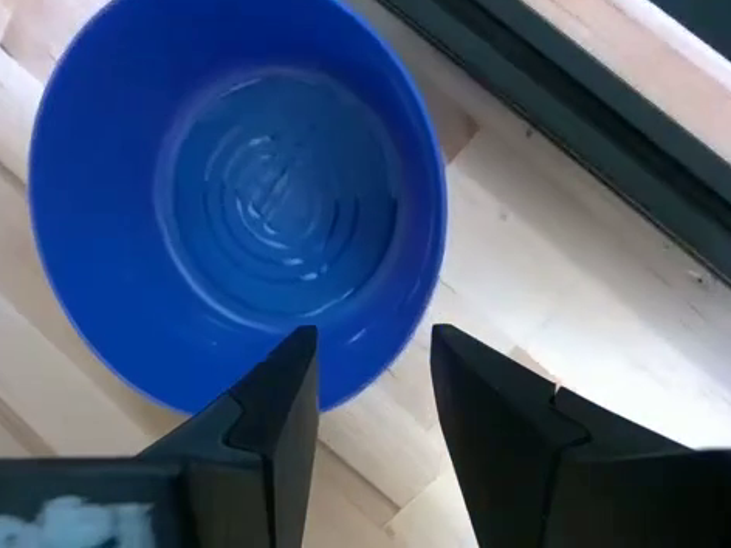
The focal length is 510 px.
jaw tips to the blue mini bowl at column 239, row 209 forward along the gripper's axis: 7.9 cm
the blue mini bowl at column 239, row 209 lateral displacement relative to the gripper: 4.6 cm to the left
